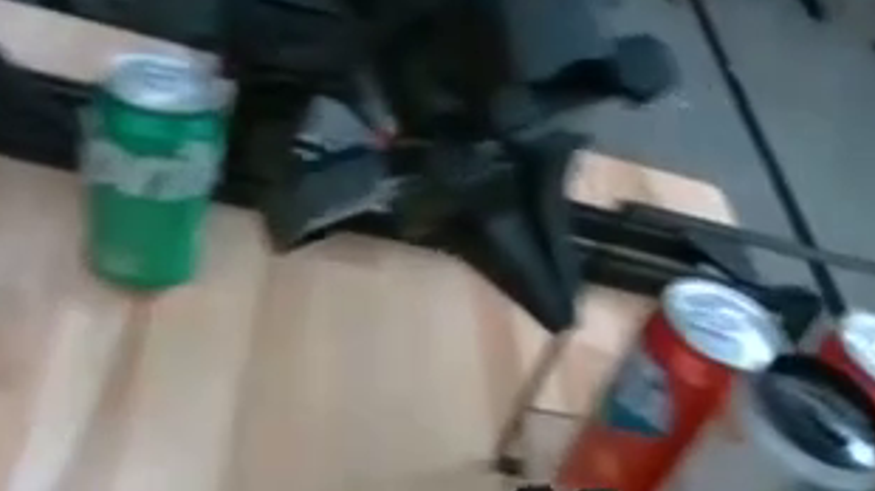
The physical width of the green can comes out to 0.064 metres.
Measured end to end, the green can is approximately 0.124 metres.
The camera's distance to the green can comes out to 0.443 metres.
